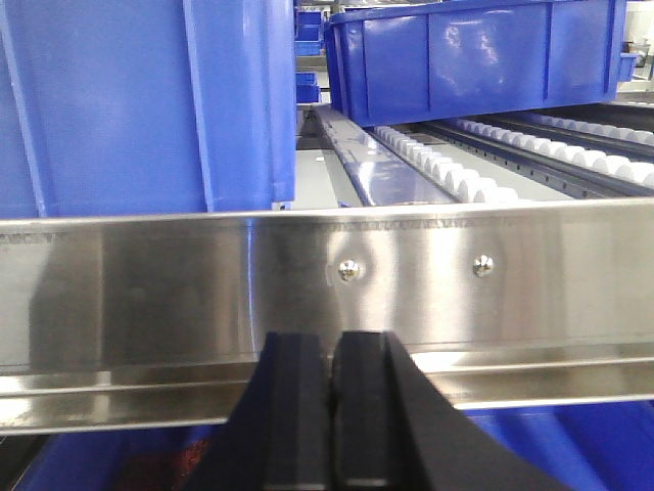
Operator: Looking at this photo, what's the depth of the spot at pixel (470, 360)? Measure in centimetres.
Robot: Depth: 24.6 centimetres.
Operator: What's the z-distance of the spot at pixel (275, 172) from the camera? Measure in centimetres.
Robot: Estimated at 25.0 centimetres.
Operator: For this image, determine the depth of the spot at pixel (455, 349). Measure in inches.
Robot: Roughly 9.4 inches from the viewpoint.
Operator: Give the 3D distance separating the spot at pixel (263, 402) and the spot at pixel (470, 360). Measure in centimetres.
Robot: Somewhere around 18.4 centimetres.
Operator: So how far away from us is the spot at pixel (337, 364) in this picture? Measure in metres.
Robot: It's 0.099 metres away.
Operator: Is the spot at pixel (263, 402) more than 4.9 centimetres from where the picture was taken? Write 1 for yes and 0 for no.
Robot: 1
